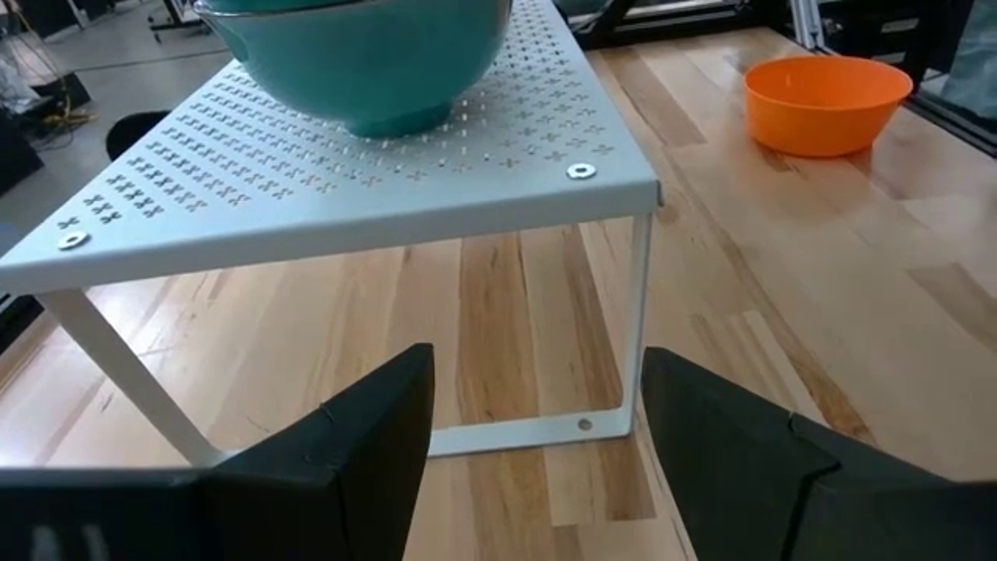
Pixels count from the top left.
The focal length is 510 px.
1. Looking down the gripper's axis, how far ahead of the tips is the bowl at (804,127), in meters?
0.309 meters.
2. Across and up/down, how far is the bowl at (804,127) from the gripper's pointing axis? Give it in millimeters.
222 millimeters right, 38 millimeters up.
